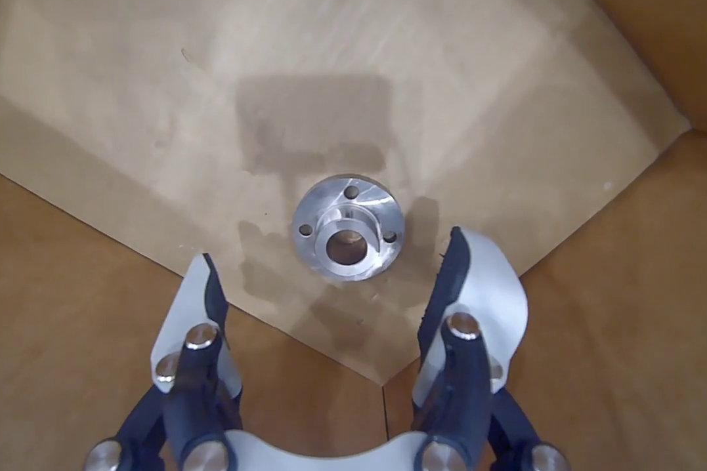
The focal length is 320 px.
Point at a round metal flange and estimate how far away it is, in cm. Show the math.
Position in the image: (350, 234)
Opposite edges: (292, 228), (404, 228)
Apparent size = 404 − 292 = 112 px
Physical size ≈ 5.5 cm
Depth = focal length × physical size ÷ apparent size = 320 × 5.5 ÷ 112 = 15.7 cm
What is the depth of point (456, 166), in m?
0.145
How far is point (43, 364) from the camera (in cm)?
11.7
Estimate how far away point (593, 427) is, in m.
0.106
